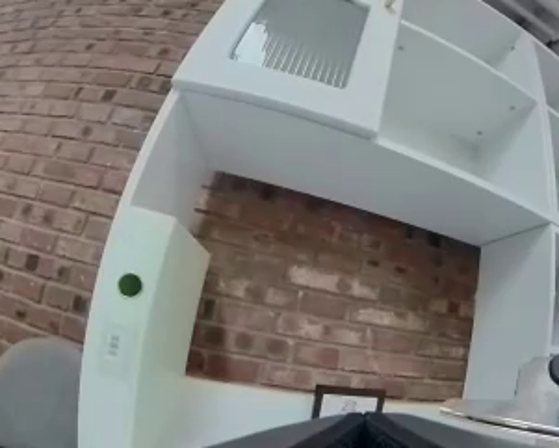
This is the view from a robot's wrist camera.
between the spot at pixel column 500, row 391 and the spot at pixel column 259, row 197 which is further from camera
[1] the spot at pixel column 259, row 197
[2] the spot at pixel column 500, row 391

[1]

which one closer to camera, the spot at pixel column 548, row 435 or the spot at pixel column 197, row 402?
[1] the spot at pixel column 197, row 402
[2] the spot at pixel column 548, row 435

[2]

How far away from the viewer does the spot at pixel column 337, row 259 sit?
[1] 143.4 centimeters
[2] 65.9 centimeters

[2]

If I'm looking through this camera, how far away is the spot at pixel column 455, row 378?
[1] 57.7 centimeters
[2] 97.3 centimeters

[1]

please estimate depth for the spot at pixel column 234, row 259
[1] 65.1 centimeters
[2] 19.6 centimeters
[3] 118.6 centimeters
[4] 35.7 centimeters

[1]

